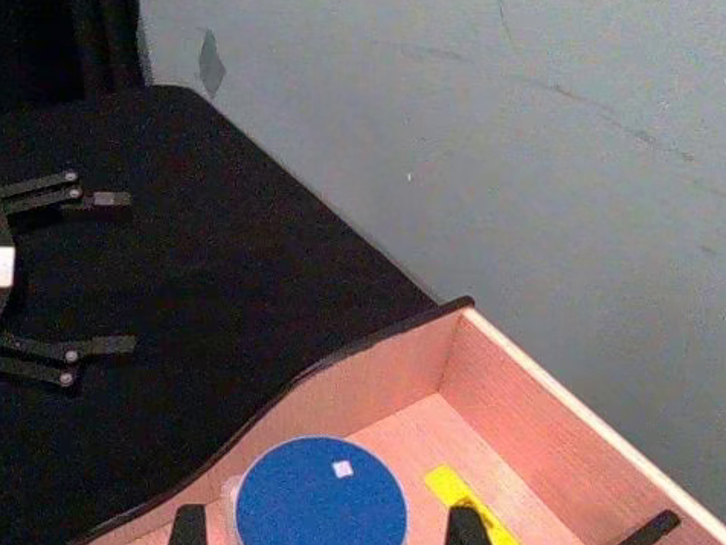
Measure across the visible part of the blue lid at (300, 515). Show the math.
Actual span ≈ 4.9 cm
Edges: (235, 515), (406, 515)
Span in the image = 406 − 235 = 171 px
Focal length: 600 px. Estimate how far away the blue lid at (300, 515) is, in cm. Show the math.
Depth = focal length × actual span / span in the image = 600 × 4.9 / 171 = 17.2 cm
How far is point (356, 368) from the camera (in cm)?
23.8
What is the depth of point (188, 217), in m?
0.533
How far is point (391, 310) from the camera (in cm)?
45.9
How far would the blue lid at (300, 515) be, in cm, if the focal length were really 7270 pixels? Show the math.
Depth = focal length × actual span / span in the image = 7270 × 4.9 / 171 = 208.3 cm
